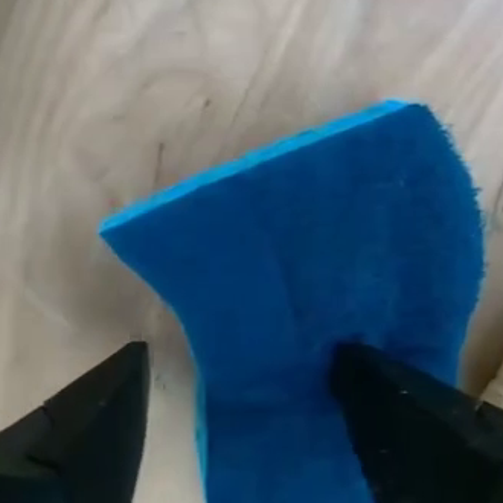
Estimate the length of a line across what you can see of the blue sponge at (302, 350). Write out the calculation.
Real size ≈ 6.6 cm
Edge pixels: (196, 390), (480, 284)
Apparent size = sqrt((480 - 196)^2 + (390 - 284)^2) = 303 px
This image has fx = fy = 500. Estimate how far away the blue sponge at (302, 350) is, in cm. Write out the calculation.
Distance from the camera = focal length * real size / apparent size = 500 * 6.6 / 303 = 10.9 cm
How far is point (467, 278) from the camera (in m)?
0.105
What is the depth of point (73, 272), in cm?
11.0
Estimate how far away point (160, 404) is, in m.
0.121
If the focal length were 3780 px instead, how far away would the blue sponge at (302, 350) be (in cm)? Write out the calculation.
Distance from the camera = focal length * real size / apparent size = 3780 * 6.6 / 303 = 82.3 cm
